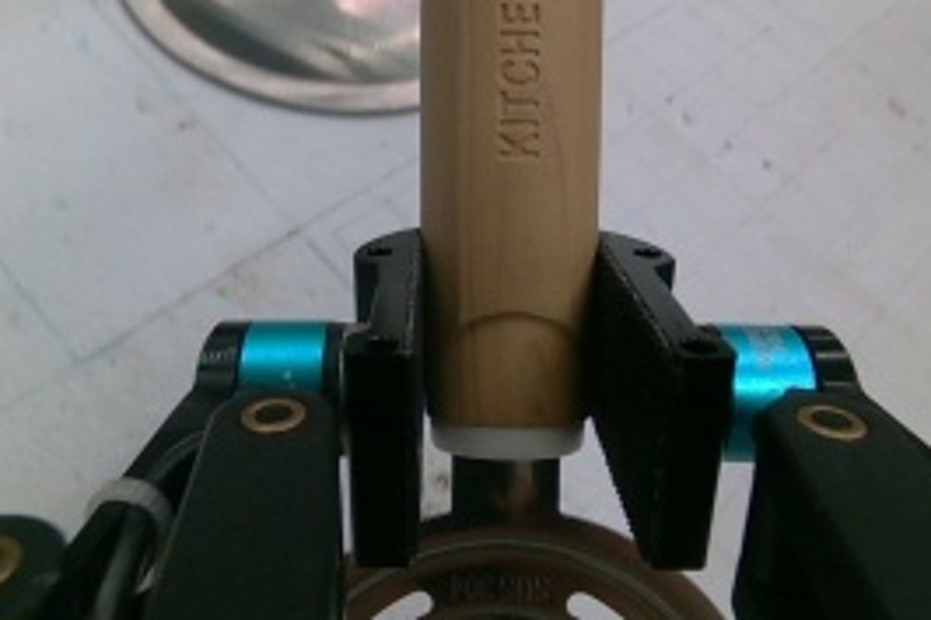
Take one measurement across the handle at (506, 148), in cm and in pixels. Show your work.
Real size ≈ 2.1 cm
Edges: (425, 148), (596, 148)
Apparent size = 596 - 425 = 171 px
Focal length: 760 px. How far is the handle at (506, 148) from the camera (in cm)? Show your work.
Distance = focal length × real size / apparent size = 760 × 2.1 / 171 = 9.3 cm
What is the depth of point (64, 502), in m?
0.158
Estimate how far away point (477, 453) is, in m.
0.091
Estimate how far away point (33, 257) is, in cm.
18.5
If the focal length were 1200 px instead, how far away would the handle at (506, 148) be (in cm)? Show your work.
Distance = focal length × real size / apparent size = 1200 × 2.1 / 171 = 14.7 cm
